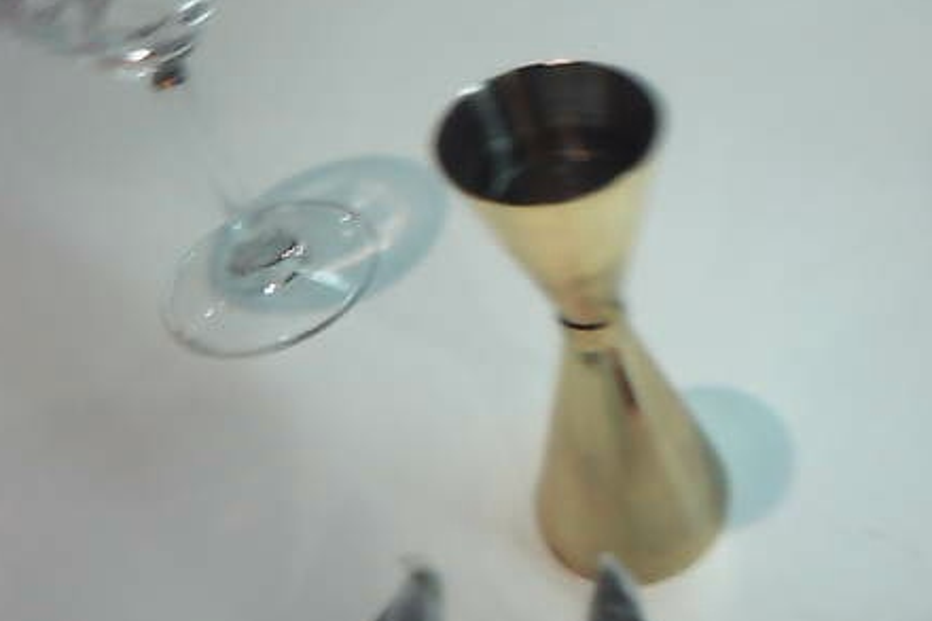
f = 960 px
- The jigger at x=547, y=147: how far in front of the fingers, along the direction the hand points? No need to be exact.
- 10 cm
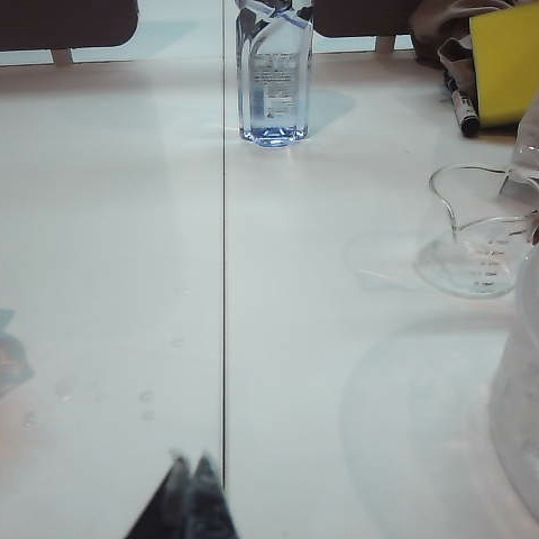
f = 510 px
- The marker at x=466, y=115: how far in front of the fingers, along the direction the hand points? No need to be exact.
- 40 cm
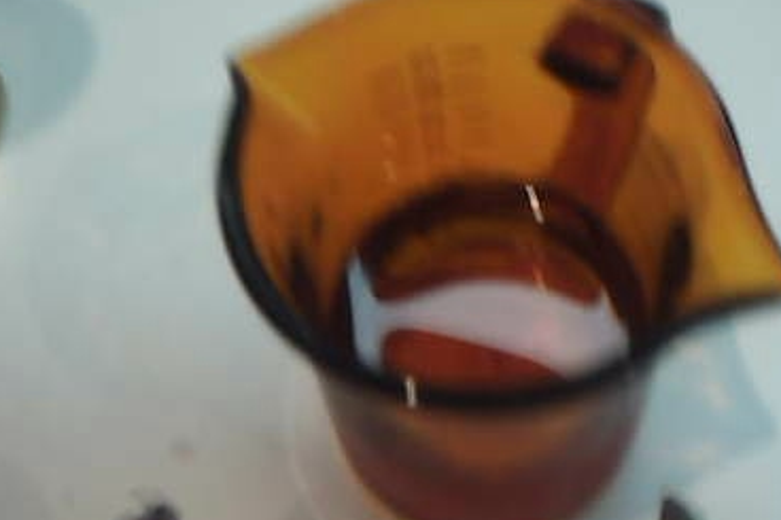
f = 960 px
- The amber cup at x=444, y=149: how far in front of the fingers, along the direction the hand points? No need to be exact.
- 6 cm
